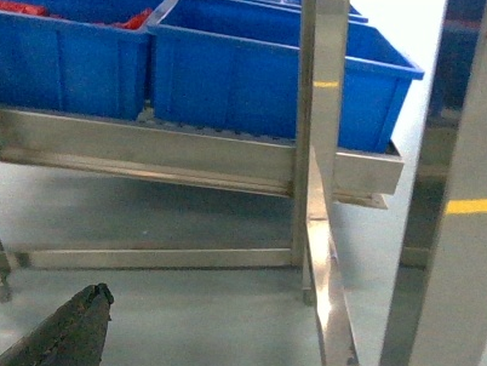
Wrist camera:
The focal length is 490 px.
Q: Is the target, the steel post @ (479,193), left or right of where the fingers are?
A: right
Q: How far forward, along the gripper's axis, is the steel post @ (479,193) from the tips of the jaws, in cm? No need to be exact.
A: approximately 9 centimetres
